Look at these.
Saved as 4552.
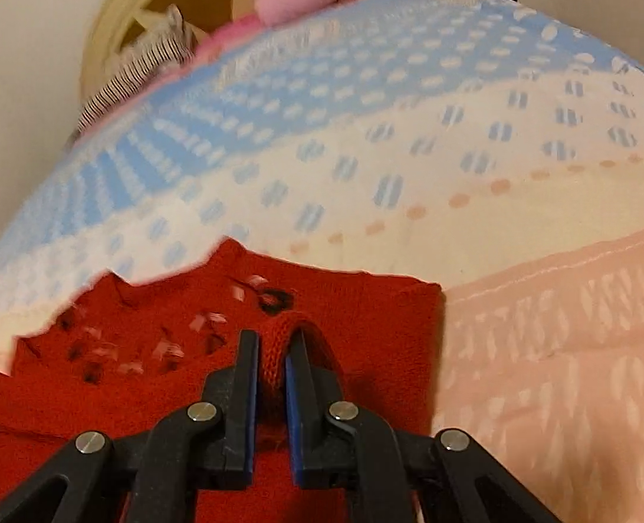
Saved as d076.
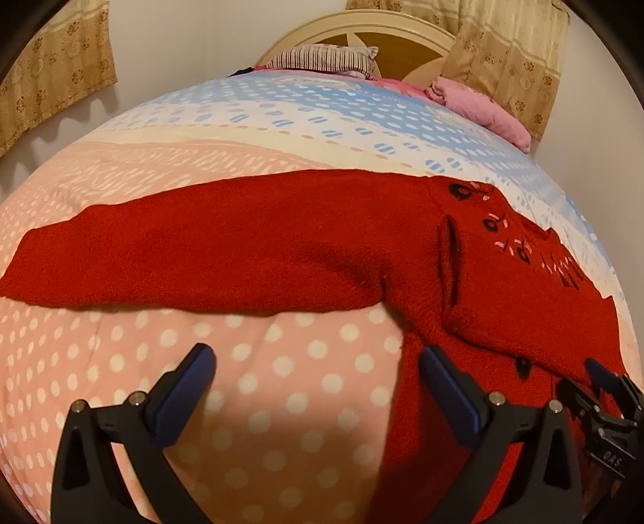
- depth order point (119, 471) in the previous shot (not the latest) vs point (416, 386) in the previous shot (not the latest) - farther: Point (416, 386) in the previous shot (not the latest)
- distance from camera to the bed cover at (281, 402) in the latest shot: 10.0 cm
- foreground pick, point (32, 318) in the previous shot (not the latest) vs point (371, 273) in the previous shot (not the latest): Point (371, 273) in the previous shot (not the latest)
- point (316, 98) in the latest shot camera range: 48.7 cm
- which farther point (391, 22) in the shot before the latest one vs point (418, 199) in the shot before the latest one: Point (391, 22) in the shot before the latest one
